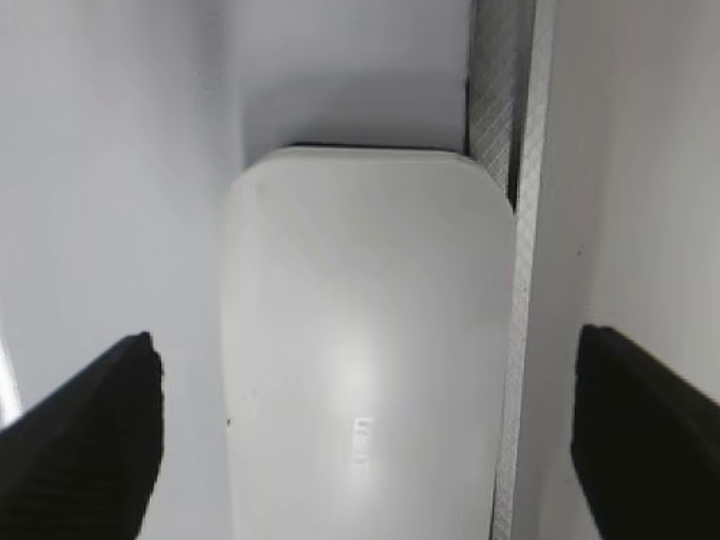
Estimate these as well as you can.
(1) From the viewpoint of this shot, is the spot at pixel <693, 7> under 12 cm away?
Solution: No
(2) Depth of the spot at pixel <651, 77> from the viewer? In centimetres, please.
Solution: Somewhere near 16.3 cm.
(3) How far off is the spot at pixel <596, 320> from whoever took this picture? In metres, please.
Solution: The spot at pixel <596, 320> sits about 0.194 m away.
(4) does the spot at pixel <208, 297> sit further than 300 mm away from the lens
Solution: No
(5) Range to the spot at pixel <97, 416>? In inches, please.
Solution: Looks like 3.7 in.
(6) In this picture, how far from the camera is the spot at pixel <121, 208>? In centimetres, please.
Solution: I'd estimate 17.9 cm.
